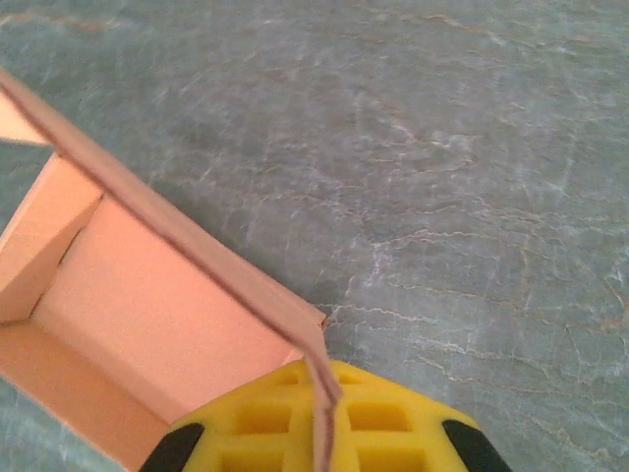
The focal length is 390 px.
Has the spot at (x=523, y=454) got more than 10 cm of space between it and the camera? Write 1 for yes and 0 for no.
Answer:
1
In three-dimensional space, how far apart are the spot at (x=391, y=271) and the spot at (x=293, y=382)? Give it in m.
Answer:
0.156
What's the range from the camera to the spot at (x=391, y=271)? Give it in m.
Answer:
0.229
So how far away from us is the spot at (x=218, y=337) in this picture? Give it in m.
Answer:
0.212
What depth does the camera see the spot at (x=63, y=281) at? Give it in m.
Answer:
0.219
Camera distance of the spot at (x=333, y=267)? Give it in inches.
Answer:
9.0
